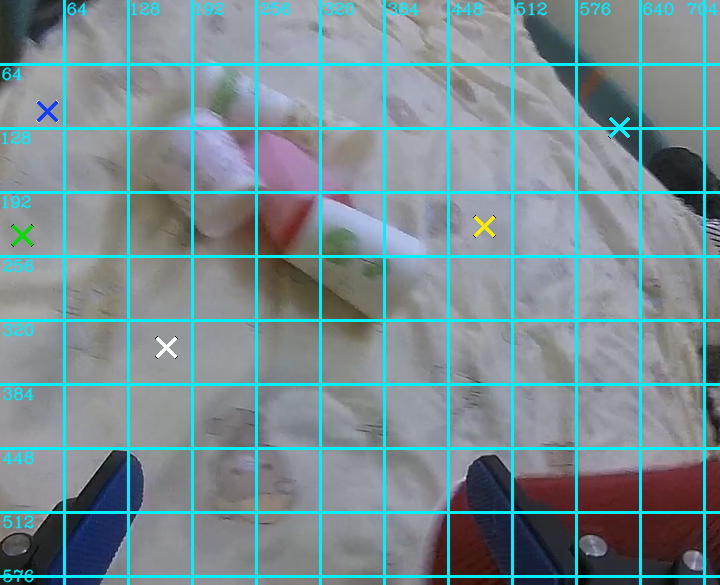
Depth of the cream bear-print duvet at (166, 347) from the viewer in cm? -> Looking through the camera, the cream bear-print duvet at (166, 347) is about 22.9 cm away.
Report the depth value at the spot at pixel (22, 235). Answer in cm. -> The camera is separated from the spot at pixel (22, 235) by 19.2 cm.
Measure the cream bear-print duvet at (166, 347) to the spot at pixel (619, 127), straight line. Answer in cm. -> A string stretched from the cream bear-print duvet at (166, 347) to the spot at pixel (619, 127) would measure 135.2 cm.
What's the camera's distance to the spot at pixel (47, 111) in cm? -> From the viewpoint of this photo, the spot at pixel (47, 111) is 22.7 cm away.
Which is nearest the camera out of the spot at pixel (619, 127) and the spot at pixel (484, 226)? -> In the depth comparison of the spot at pixel (619, 127) and the spot at pixel (484, 226), the closer one is the spot at pixel (484, 226).
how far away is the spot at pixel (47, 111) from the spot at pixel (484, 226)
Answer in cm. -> The distance from the spot at pixel (484, 226) to the spot at pixel (47, 111) is 43.3 cm.
